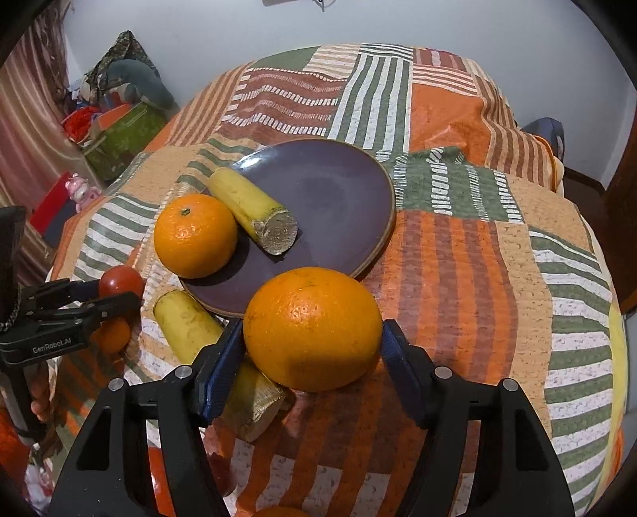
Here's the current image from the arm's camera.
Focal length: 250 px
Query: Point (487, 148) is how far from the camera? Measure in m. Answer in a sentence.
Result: The depth of point (487, 148) is 0.220 meters.
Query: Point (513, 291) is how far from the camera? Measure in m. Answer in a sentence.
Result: The depth of point (513, 291) is 0.117 meters.
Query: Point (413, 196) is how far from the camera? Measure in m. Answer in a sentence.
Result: The depth of point (413, 196) is 0.186 meters.
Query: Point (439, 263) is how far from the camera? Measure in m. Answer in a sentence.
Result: The depth of point (439, 263) is 0.145 meters.
